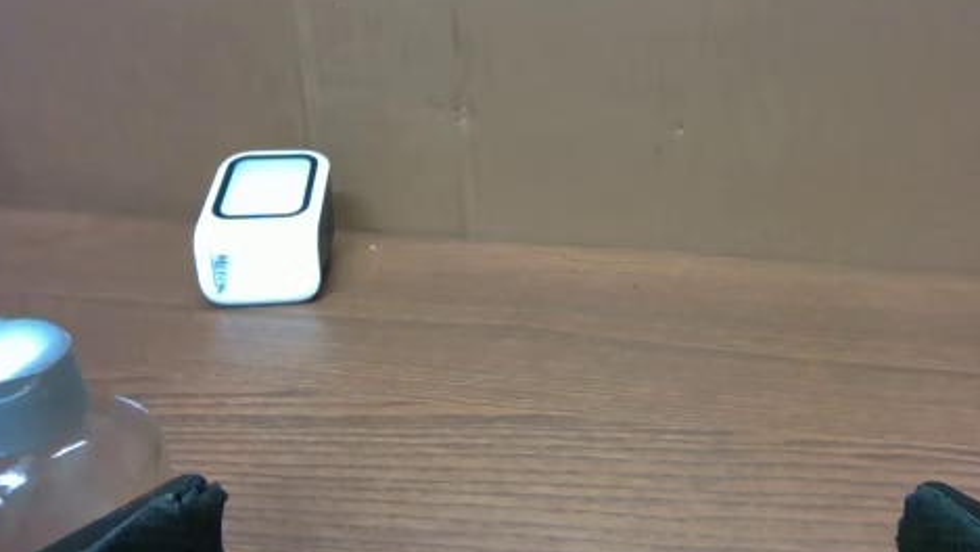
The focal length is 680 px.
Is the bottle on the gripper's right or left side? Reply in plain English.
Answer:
Left, I think.
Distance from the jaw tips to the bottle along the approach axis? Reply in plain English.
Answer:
That'd be 6.9 centimetres.
